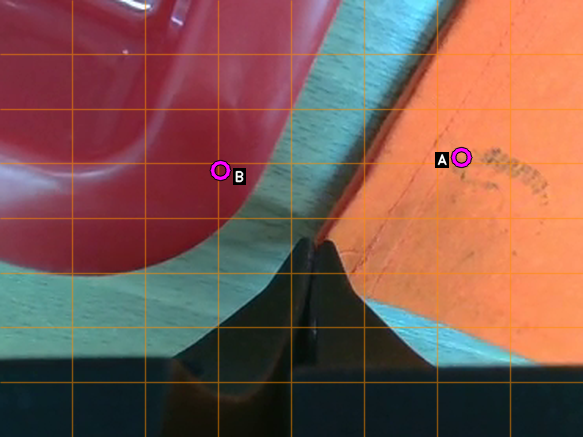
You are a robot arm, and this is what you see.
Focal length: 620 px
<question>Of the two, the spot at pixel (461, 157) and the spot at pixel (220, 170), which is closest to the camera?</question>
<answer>The spot at pixel (220, 170).</answer>
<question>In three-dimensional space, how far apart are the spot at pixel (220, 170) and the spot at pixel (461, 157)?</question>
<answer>9.9 cm.</answer>
